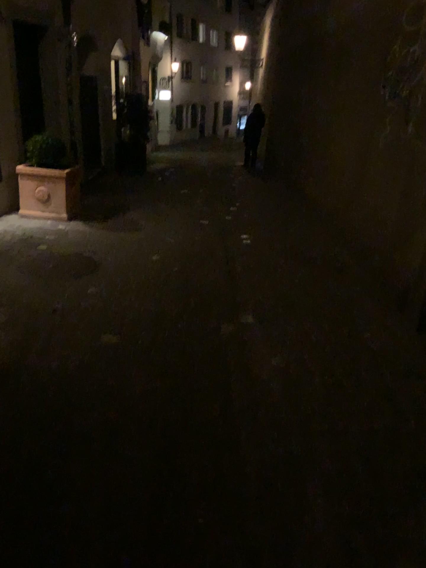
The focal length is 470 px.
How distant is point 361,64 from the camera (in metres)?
4.36

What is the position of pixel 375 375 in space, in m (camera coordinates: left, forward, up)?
(-0.88, 2.54, -0.52)

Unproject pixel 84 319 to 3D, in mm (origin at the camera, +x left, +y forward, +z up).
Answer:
(819, 3023, -267)

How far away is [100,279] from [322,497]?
2.46 meters

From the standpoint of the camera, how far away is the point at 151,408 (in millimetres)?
2197

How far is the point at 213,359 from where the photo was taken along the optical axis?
8.76 ft

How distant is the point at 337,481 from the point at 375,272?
2.14 metres

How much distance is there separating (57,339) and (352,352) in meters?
1.73

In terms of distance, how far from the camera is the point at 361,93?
4.35 m

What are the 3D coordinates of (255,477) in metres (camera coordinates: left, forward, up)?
(-0.17, 1.84, -0.78)

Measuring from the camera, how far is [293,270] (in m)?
4.07

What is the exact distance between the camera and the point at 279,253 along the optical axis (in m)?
4.54

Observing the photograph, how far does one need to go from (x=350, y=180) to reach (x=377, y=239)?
112 cm

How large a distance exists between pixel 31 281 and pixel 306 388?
89.5 inches

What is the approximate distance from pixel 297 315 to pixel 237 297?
1.62 feet

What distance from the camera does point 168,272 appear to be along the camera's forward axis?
3.92 m

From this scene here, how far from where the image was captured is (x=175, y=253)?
4.45 metres

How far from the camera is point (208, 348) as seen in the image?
2.79m
